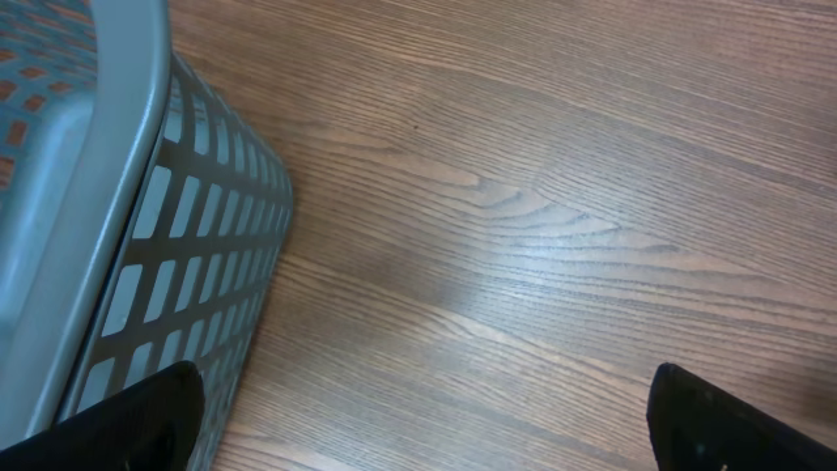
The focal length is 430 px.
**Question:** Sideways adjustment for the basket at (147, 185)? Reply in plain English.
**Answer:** Estimate: 3.5in to the left.

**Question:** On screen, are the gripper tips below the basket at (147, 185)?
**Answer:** Yes.

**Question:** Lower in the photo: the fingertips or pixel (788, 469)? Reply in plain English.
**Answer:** Pixel (788, 469) is lower in the photo.

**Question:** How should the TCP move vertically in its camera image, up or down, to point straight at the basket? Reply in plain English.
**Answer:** Up, as the camera sees it.

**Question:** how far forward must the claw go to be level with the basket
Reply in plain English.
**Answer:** The basket is 2.4in ahead.

